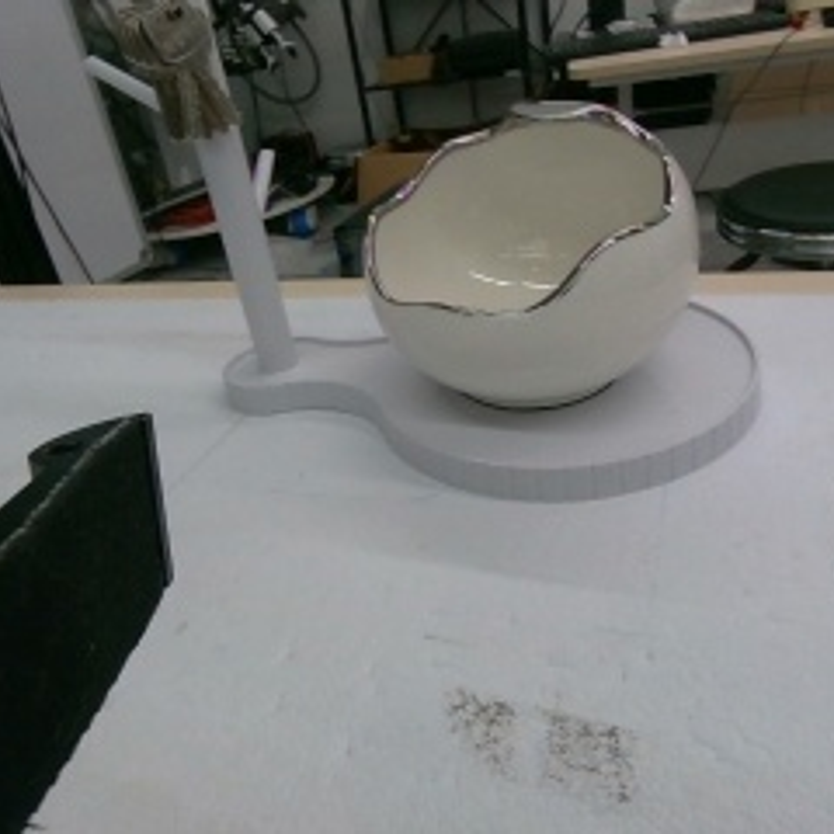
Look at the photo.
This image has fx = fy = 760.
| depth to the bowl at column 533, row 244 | 33.7 cm |
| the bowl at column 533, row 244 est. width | 12.6 cm |
